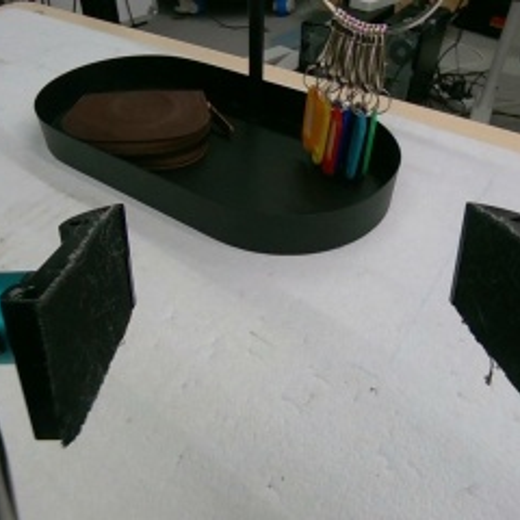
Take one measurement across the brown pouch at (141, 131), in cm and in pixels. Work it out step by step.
Real size ≈ 10.4 cm
Opposite edges: (66, 131), (209, 131)
Size in the image = 209 - 66 = 143 px
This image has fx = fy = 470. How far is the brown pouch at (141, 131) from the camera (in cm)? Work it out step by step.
Depth = focal length · real size / size in the image = 470 · 10.4 / 143 = 34.2 cm
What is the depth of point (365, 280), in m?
0.265
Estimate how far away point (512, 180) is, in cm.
33.8
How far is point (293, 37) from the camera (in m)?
2.379
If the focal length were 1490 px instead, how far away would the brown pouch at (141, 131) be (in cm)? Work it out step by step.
Depth = focal length · real size / size in the image = 1490 · 10.4 / 143 = 108.4 cm
